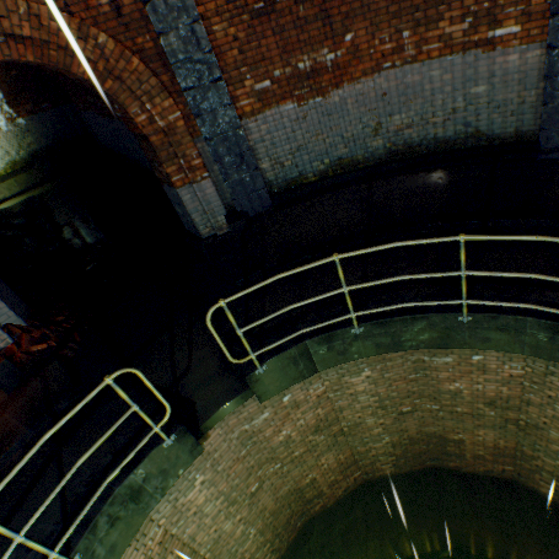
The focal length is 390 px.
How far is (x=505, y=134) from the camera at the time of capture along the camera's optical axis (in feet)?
21.0

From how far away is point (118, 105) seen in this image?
6.71 meters

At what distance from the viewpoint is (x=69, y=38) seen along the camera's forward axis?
5.85 metres

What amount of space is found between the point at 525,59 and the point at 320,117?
128 inches

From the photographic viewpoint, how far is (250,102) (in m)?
6.89

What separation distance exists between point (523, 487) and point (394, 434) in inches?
116

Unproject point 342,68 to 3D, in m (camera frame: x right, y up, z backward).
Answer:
(1.06, 3.46, -6.54)

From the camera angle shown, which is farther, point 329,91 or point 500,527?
point 500,527

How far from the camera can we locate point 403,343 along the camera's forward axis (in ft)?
17.9

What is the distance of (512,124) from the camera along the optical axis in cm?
627

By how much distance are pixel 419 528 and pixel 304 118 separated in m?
10.9

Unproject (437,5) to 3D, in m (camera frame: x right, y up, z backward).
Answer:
(2.35, 4.00, -5.72)

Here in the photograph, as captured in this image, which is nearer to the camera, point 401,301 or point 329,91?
point 401,301

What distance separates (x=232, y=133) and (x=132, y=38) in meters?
1.87

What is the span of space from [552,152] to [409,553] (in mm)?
11792

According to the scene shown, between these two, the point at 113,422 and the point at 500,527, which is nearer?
the point at 113,422

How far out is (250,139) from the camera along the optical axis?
722 cm

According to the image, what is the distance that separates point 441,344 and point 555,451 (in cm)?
315

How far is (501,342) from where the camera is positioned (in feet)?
16.0

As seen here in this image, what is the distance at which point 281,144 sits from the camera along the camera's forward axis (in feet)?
24.0

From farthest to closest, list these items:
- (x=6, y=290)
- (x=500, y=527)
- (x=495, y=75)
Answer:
(x=500, y=527) > (x=6, y=290) > (x=495, y=75)

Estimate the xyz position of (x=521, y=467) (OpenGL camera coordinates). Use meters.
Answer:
(4.69, -3.64, -7.02)

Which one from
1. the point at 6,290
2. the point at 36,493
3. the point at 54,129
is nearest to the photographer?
the point at 36,493
